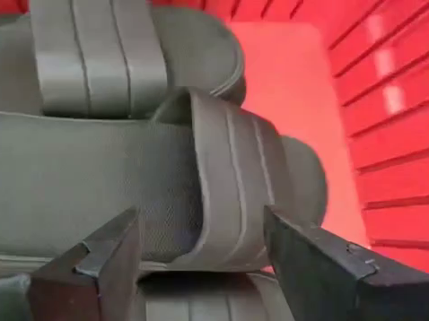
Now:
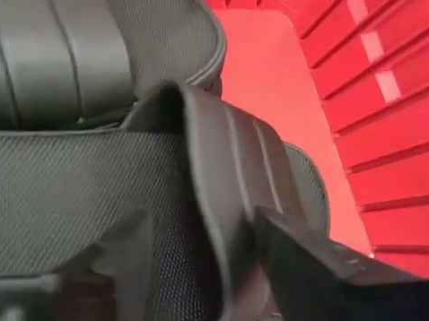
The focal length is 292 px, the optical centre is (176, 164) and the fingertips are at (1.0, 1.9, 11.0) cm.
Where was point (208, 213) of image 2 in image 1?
[205, 196]
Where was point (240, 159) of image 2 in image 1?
[238, 153]
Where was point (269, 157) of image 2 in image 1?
[263, 150]
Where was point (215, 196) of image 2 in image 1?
[214, 184]
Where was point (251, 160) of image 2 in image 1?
[248, 155]
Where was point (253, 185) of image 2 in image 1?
[248, 176]
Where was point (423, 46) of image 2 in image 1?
[426, 65]
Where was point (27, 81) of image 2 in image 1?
[98, 90]
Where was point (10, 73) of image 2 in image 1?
[88, 84]
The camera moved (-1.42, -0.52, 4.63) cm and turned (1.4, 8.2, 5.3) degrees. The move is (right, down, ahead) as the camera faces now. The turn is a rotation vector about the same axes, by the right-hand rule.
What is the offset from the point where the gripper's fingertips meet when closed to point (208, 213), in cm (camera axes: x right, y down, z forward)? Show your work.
In image 1: (205, 196)
Lens distortion: small
Without the rotation = (205, 196) rotated by (-1.4, -8.2, -5.3) degrees = (166, 202)
Parallax in x = 166 - 208 = -42 px
Pixels from centre = 166 - 176 = -10 px
Depth = (focal length * move right - pixels from centre * move ahead) / parallax = (292 * (-1.42) - (-10) * 4.63) / (-42) = (-414.64 - (-46.3)) / (-42) = -368.34 / (-42) = 8.8 cm
Right of the camera = (x - centre x) * depth / focal length = (208 - 176) * 8.8 / 292 = 1.0 cm
Down from the camera = (y - centre y) * depth / focal length = (213 - 164) * 8.8 / 292 = 1.5 cm
Offset = (right, down, depth) - fingertips = (1.0, 1.5, 8.8) - (1.0, 1.9, 11.0) = (0.0, -0.4, -2.2) cm
If I closed now, would that point be between the fingertips? maybe
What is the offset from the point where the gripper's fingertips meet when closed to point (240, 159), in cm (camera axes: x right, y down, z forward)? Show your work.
In image 1: (238, 153)
Lens distortion: small
Without the rotation = (238, 153) rotated by (-1.4, -8.2, -5.3) degrees = (194, 157)
Parallax in x = 194 - 240 = -46 px
Pixels from centre = 194 - 176 = 18 px
Depth = (focal length * move right - pixels from centre * move ahead) / parallax = (292 * (-1.42) - 18 * 4.63) / (-46) = (-414.64 - 83.34) / (-46) = -497.98 / (-46) = 10.8 cm
Right of the camera = (x - centre x) * depth / focal length = (240 - 176) * 10.8 / 292 = 2.4 cm
Down from the camera = (y - centre y) * depth / focal length = (159 - 164) * 10.8 / 292 = -0.2 cm
Offset = (right, down, depth) - fingertips = (2.4, -0.2, 10.8) - (1.0, 1.9, 11.0) = (1.4, -2.1, -0.2) cm
If I closed now, would that point be between the fingertips? no
